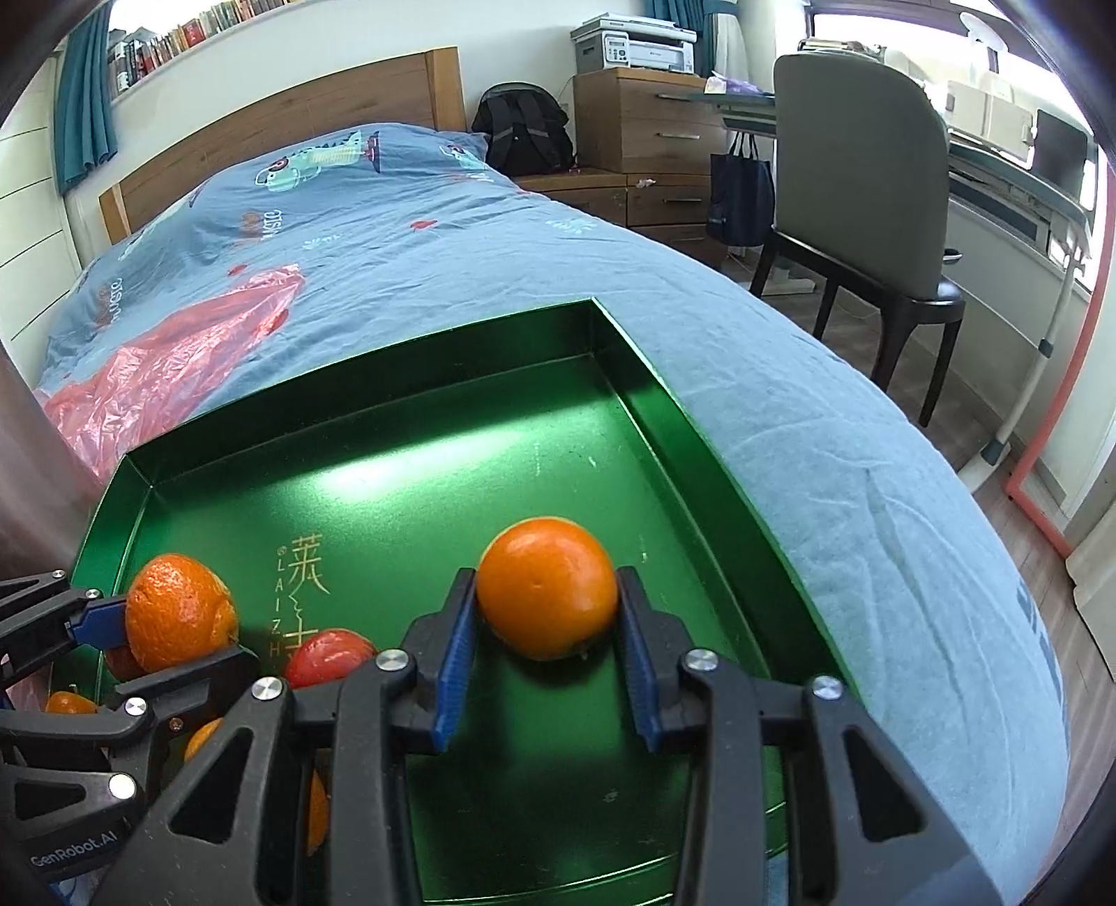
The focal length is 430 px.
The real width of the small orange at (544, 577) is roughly 3.5 centimetres.
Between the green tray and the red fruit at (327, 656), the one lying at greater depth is the green tray.
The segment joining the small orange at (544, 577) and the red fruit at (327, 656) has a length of 6.0 centimetres.
